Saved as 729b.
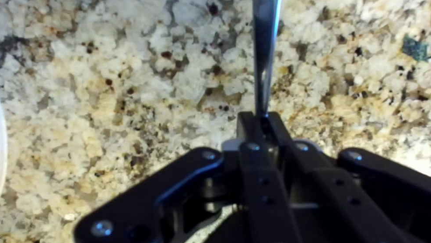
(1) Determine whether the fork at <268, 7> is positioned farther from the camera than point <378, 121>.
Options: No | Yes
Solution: No
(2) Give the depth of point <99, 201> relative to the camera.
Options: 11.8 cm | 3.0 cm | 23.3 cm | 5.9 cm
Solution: 23.3 cm
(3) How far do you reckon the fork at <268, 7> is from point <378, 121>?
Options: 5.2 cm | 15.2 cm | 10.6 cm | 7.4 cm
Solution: 15.2 cm
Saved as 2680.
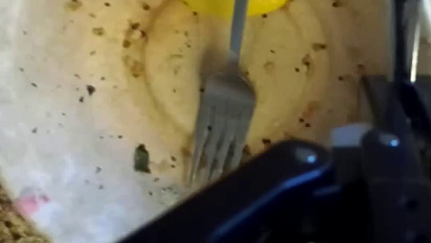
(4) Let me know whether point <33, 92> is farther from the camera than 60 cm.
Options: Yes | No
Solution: No
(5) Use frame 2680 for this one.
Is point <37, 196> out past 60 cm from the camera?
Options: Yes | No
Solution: No
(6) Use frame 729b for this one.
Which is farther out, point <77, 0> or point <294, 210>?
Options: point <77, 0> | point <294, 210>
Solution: point <77, 0>
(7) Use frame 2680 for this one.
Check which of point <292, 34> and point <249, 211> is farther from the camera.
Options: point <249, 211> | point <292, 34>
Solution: point <292, 34>
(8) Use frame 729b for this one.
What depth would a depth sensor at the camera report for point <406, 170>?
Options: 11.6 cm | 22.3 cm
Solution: 11.6 cm
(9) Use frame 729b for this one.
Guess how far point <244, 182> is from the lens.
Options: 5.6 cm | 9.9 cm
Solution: 9.9 cm
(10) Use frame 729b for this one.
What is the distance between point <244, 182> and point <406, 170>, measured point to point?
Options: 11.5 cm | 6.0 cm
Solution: 6.0 cm
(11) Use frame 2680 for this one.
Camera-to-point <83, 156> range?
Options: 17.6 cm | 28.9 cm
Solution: 28.9 cm
